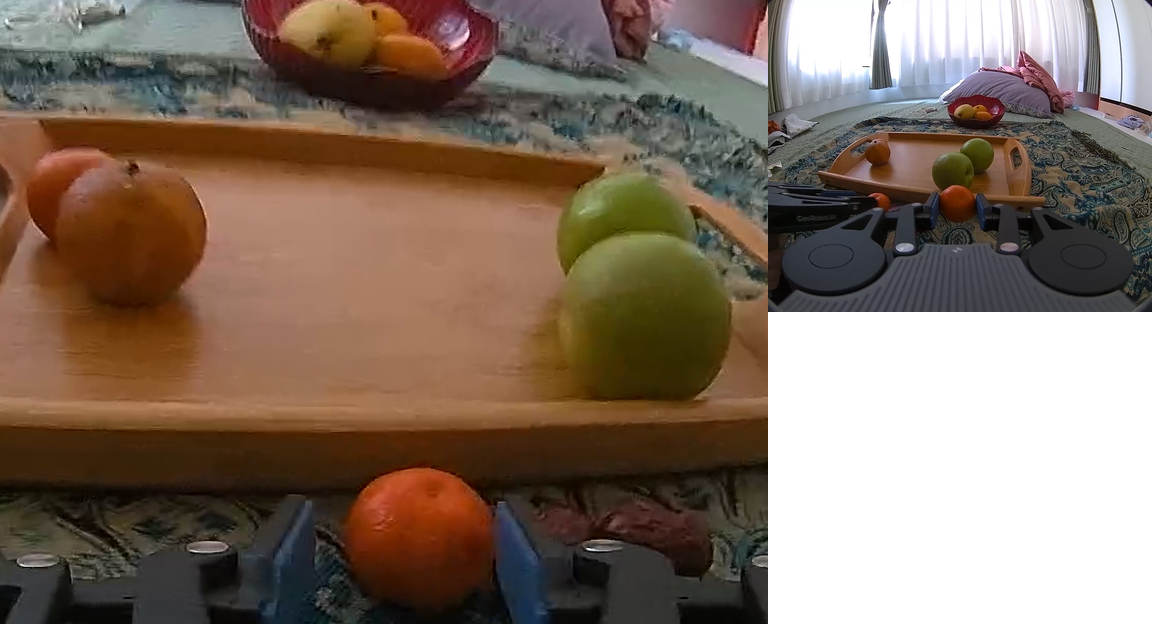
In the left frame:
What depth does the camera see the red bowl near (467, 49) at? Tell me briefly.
The red bowl near (467, 49) appears at a camera distance of 64.0 centimeters.
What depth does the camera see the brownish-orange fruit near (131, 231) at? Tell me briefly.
The brownish-orange fruit near (131, 231) appears at a camera distance of 23.6 centimeters.
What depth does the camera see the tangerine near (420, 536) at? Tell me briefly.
The tangerine near (420, 536) appears at a camera distance of 15.3 centimeters.
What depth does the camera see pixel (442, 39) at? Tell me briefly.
Pixel (442, 39) appears at a camera distance of 65.8 centimeters.
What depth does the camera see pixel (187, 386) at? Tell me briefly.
Pixel (187, 386) appears at a camera distance of 22.8 centimeters.
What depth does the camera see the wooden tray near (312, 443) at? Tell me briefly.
The wooden tray near (312, 443) appears at a camera distance of 19.1 centimeters.
